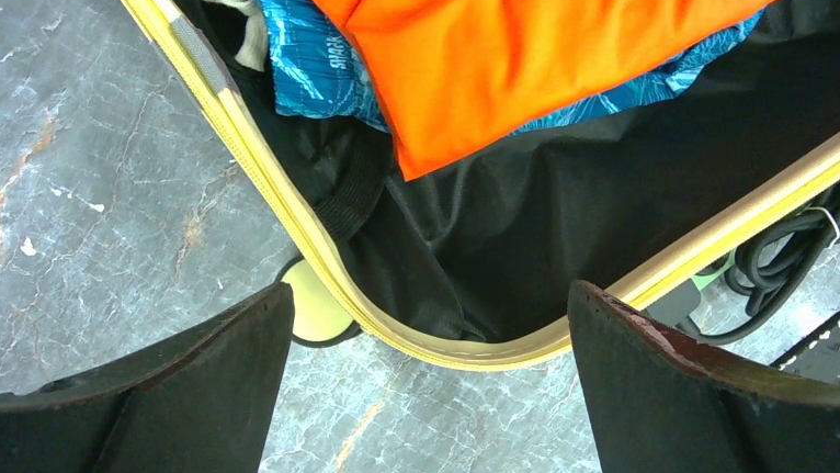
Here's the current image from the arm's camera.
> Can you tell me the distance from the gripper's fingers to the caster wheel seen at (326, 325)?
From the fingertips, the distance to the caster wheel seen at (326, 325) comes to 0.127 m.
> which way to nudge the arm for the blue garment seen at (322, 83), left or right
Compared with the jaws, the blue garment seen at (322, 83) is off to the left.
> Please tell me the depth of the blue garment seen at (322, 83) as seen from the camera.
Measured from the camera, the blue garment seen at (322, 83) is 0.237 m away.
